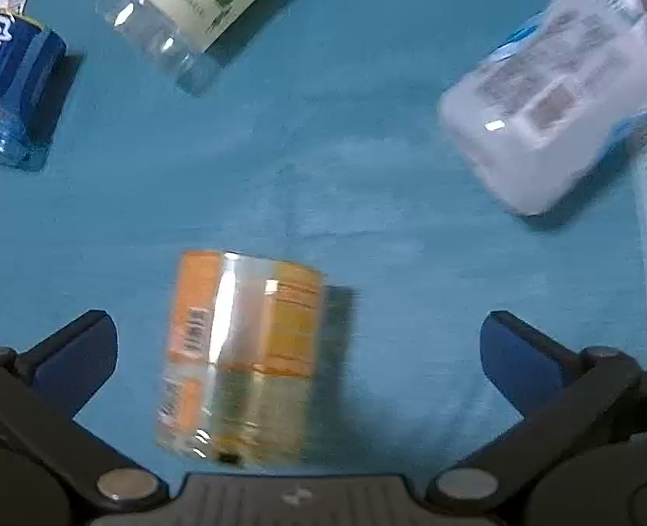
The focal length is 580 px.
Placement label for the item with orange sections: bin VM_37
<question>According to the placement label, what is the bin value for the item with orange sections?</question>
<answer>VM_37</answer>
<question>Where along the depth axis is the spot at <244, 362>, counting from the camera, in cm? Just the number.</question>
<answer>20.4</answer>
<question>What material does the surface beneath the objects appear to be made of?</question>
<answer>Blue-teal fabric</answer>
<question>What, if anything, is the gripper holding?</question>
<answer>Nothing</answer>
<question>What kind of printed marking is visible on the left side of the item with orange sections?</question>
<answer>A barcode</answer>
